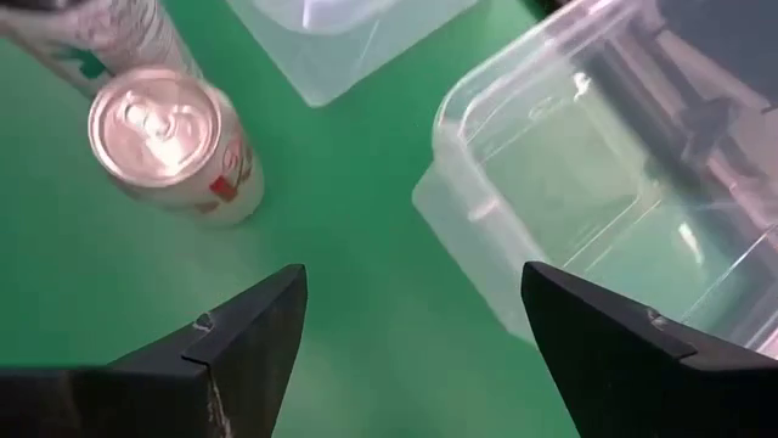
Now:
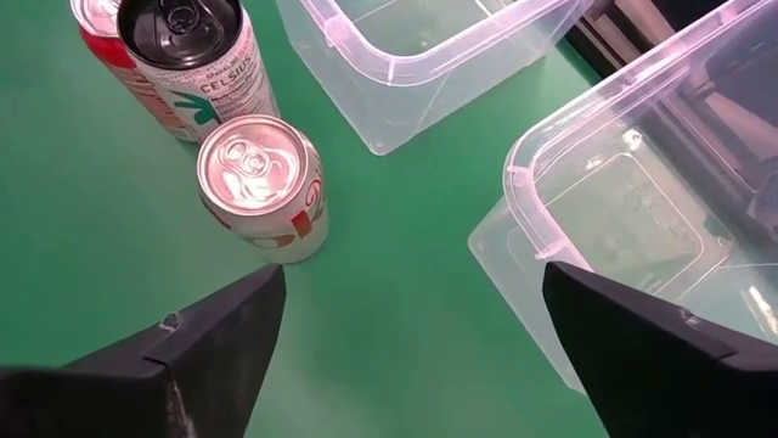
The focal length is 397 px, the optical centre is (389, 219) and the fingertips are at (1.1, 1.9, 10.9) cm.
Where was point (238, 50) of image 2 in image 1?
out of view
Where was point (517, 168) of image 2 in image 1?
[445, 126]
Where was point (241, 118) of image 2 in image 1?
[135, 72]
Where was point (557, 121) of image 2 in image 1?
[493, 67]
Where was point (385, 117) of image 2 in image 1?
[316, 67]
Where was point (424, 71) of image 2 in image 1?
[348, 17]
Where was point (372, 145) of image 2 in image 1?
[308, 96]
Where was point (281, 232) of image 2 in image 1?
[200, 200]
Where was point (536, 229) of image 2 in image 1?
[467, 189]
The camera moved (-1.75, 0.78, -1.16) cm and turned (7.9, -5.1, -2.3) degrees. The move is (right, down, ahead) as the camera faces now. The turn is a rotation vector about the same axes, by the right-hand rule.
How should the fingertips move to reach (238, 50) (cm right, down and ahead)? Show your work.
Match in image 1: out of view, so can't triangulate
Estimated depth ≈ 18.3 cm
Right of the camera = (x − centre x) × depth / focal length = (238 − 389) × 18.3 / 397 = -7.0 cm
Down from the camera = (y − centre y) × depth / focal length = (50 − 219) × 18.3 / 397 = -7.8 cm
Offset = (right, down, depth) − fingertips = (-7.0, -7.8, 18.3) − (1.1, 1.9, 10.9) = (-8.1, -9.7, 7.4) cm
Between the fingers? no
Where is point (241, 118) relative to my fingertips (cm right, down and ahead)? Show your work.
Match in image 1: (135, 72)
Lens distortion: small
Without the rotation = (135, 72) rotated by (-7.9, 5.1, 2.3) degrees = (195, 129)
Shift in x = 195 − 241 = -46 px
Pixels from centre = 195 − 389 = -194 px
Depth = (focal length × move right − pixels from centre × move ahead) / shift = (397 × (-1.75) − (-194) × (-1.16)) / (-46) = (-694.75 − 225.04) / (-46) = -919.79 / (-46) = 20.0 cm
Right of the camera = (x − centre x) × depth / focal length = (241 − 389) × 20.0 / 397 = -7.5 cm
Down from the camera = (y − centre y) × depth / focal length = (118 − 219) × 20.0 / 397 = -5.1 cm
Offset = (right, down, depth) − fingertips = (-7.5, -5.1, 20.0) − (1.1, 1.9, 10.9) = (-8.6, -7.0, 9.1) cm
Between the fingers? no
